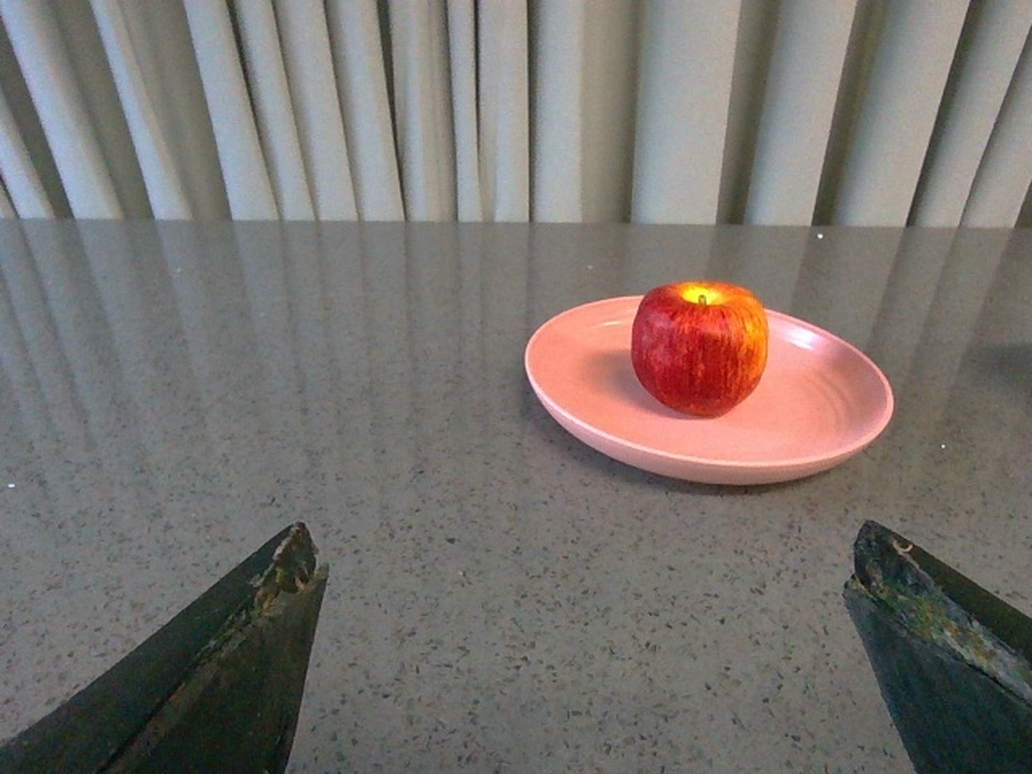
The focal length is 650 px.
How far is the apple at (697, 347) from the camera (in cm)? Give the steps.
Real size ≈ 6.8 cm
Edge pixels: (631, 343), (766, 353)
Apparent size = √((766 − 631)² + (353 − 343)²) = 135 px
Distance from the camera = focal length × real size / apparent size = 650 × 6.8 / 135 = 32.7 cm
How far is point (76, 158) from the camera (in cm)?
68.5
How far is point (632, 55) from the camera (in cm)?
65.5
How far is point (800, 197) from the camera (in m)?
0.70
